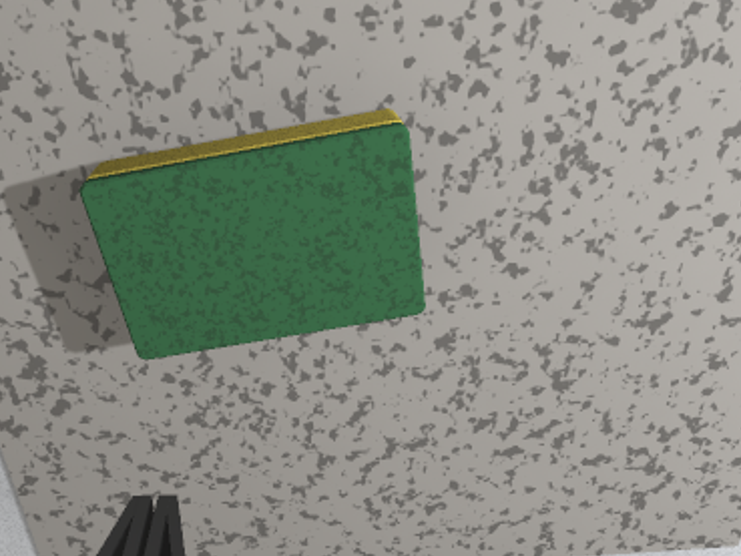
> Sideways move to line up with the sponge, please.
Right: 16 mm.
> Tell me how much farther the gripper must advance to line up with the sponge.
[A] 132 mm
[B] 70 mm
A
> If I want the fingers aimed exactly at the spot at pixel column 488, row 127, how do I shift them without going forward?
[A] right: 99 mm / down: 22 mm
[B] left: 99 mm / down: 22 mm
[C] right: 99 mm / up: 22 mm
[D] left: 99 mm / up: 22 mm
C
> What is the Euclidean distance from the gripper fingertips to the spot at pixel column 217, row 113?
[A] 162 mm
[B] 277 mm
A
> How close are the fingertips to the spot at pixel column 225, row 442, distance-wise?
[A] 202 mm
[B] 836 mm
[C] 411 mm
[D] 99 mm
A
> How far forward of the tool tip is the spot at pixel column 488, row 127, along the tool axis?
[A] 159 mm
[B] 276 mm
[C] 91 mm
A
